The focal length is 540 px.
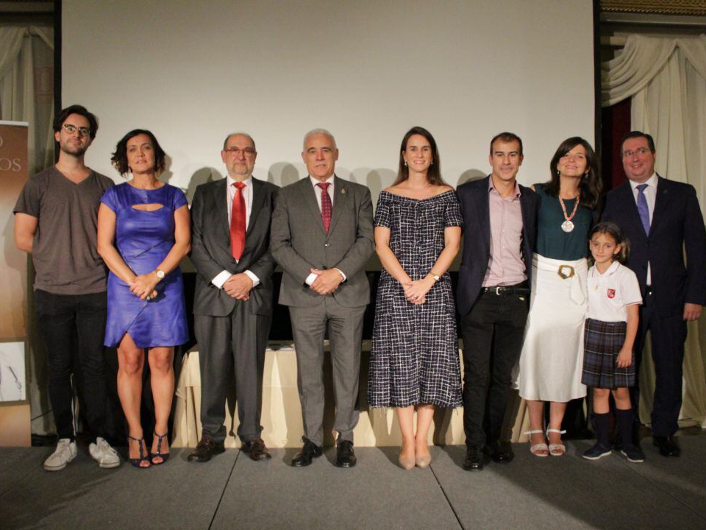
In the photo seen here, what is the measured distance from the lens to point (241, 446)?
9.87 ft

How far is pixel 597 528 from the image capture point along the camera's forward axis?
7.12 ft

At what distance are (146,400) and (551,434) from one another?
96.0 inches

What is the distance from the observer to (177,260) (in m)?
2.75

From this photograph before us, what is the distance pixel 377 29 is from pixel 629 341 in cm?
245

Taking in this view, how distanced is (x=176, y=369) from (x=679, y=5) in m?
4.31

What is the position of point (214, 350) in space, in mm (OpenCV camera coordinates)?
(-719, 445, 2791)

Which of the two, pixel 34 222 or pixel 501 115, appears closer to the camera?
pixel 34 222

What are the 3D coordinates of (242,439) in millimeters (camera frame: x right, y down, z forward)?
(-593, 937, 2884)

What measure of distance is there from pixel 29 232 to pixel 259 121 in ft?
4.90

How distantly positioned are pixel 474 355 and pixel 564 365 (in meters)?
0.52

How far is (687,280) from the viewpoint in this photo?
2927 millimetres

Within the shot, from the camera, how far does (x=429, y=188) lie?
2.78 m

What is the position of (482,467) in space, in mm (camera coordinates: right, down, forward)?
(663, 1029, 2727)

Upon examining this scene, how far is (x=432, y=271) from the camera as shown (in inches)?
106

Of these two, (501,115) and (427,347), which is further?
(501,115)

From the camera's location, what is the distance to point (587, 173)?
288cm

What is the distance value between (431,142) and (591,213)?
979 millimetres

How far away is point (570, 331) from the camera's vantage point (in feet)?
9.35

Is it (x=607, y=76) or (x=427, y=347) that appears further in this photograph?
(x=607, y=76)

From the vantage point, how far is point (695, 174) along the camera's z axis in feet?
12.9
